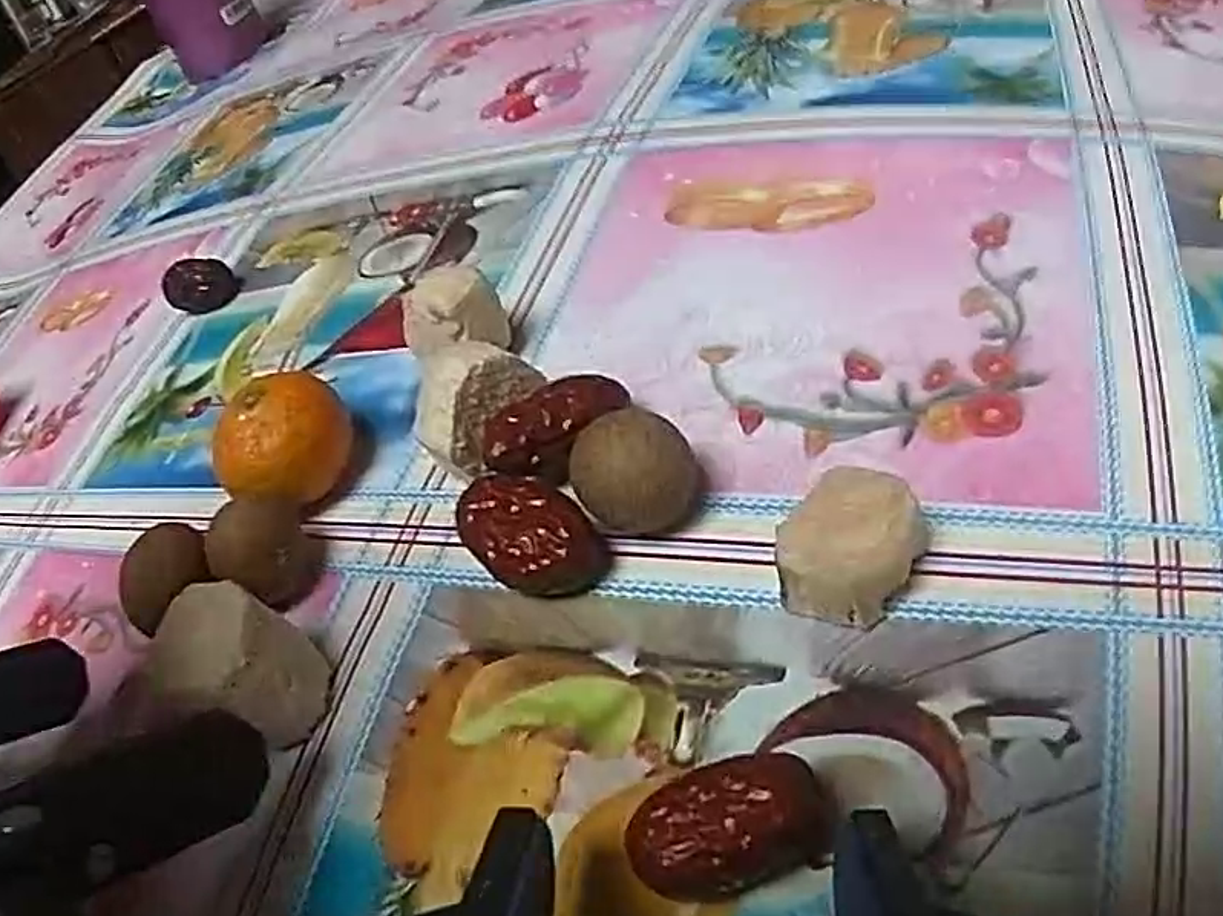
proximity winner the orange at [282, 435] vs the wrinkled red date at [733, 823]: wrinkled red date
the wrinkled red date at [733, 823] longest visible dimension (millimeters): 28
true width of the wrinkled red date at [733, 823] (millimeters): 18
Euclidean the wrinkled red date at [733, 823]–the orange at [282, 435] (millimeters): 127
